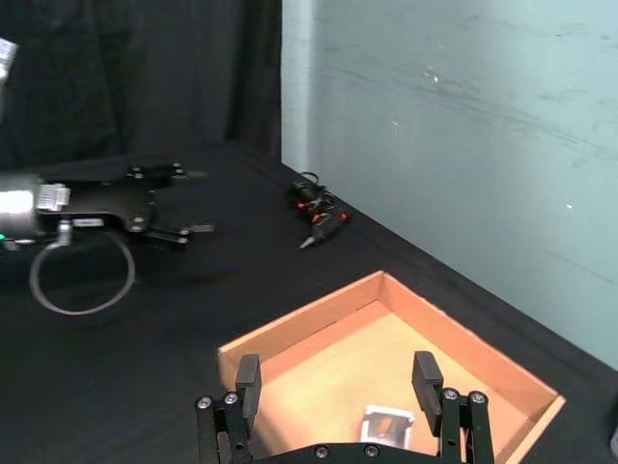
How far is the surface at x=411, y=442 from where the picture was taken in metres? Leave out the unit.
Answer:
0.302
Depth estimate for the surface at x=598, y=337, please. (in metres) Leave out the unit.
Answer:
0.635
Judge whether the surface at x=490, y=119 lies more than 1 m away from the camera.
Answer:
No
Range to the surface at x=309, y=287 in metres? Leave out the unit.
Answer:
0.456
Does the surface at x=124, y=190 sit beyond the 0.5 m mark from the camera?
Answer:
No
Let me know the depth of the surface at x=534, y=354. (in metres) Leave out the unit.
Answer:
0.392
